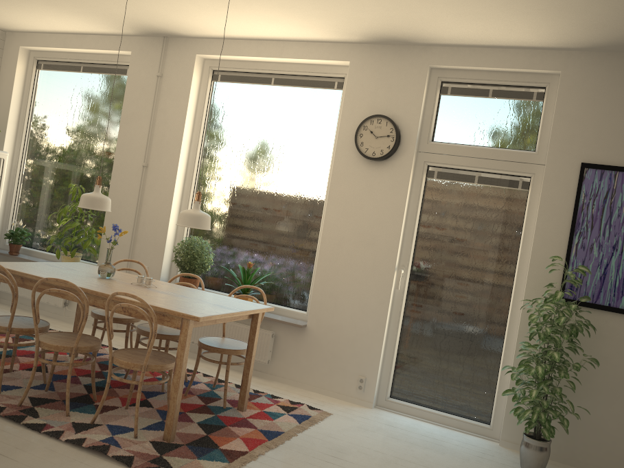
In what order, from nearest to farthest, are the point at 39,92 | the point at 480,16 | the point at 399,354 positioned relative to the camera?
the point at 480,16 < the point at 399,354 < the point at 39,92

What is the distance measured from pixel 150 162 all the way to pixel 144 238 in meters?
0.72

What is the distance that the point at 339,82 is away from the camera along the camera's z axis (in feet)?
17.3

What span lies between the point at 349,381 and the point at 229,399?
1.00m

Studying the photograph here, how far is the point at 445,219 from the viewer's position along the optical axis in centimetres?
477

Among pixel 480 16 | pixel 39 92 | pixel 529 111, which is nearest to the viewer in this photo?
pixel 480 16

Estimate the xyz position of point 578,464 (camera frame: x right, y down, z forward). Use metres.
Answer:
(1.84, 1.59, 4.19)

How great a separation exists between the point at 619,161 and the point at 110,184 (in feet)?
14.8

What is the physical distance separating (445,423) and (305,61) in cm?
320

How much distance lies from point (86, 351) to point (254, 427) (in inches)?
45.4

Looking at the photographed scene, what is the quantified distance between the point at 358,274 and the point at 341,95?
1.57m

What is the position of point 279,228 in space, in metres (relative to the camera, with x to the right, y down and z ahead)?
(-0.29, -0.05, 5.43)

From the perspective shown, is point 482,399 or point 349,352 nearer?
point 482,399

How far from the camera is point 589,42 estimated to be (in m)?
4.12

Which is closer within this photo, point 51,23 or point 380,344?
point 380,344

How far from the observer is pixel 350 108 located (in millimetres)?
5016

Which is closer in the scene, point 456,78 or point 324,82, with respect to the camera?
point 456,78

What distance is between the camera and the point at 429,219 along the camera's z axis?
4819 mm

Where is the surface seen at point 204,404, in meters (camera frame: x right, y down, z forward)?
(-0.75, 1.19, 4.27)

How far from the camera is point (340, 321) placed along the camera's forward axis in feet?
16.3

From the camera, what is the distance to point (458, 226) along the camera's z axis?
15.5 ft

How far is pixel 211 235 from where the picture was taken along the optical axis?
572 cm

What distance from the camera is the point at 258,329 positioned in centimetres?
424
